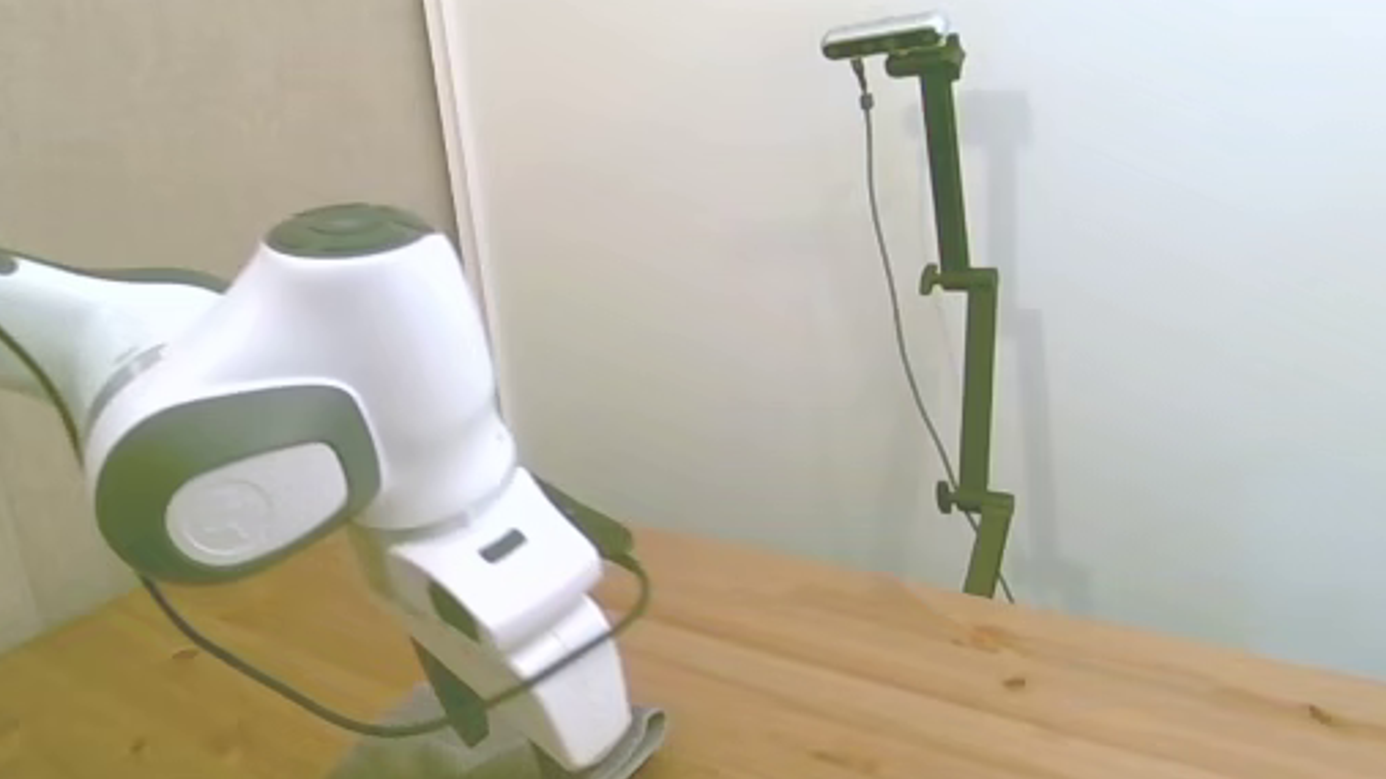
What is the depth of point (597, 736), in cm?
48.7
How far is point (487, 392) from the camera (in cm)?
47.6
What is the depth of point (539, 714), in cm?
49.3
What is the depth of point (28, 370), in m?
0.486
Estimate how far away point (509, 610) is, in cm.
45.4
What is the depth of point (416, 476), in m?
0.466
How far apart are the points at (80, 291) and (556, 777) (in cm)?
33.4
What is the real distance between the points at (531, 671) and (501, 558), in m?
0.049
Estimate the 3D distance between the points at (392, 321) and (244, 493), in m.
0.089
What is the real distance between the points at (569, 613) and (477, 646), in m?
0.066
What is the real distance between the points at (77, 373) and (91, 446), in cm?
6.5
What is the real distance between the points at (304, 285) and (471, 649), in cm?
20.9
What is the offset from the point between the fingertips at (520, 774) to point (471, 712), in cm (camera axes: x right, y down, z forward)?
-3.0, -3.0, 1.8
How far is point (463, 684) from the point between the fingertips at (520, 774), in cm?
6.0
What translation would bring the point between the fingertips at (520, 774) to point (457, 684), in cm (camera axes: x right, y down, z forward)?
-3.7, -5.0, 0.5
